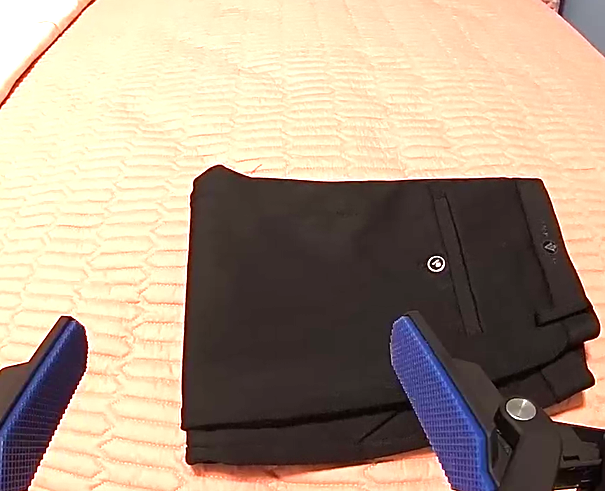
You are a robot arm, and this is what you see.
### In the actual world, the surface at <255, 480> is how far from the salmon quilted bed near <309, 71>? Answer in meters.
0.519m

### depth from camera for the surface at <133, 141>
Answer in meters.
0.505m

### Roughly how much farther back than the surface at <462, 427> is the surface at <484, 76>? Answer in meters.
0.493m

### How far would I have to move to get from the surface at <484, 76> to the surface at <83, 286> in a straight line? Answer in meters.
0.593m

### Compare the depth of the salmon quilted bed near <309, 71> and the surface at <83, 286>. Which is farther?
the salmon quilted bed near <309, 71>

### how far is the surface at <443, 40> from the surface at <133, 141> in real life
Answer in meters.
0.520m

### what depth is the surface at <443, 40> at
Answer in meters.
0.647m

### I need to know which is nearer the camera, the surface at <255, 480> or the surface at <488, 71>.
the surface at <255, 480>

